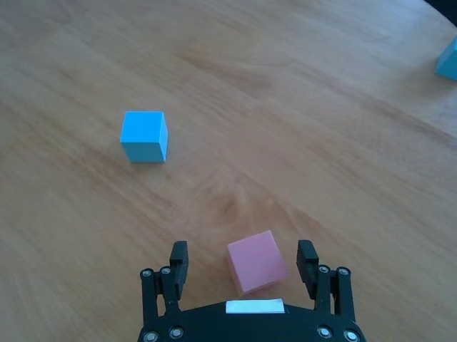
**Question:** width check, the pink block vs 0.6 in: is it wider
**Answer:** yes

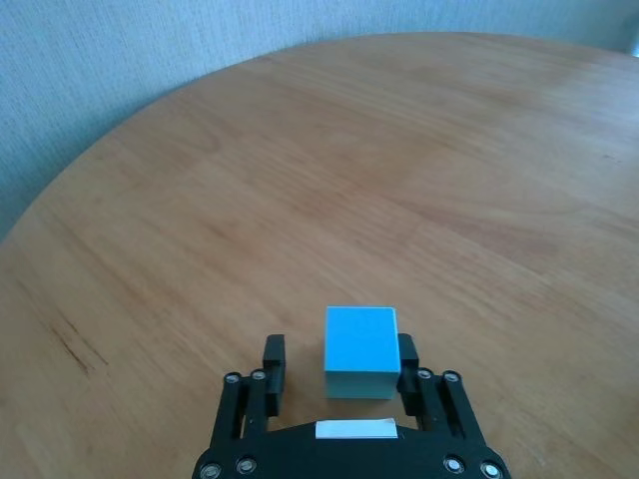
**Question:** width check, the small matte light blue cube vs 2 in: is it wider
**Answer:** no

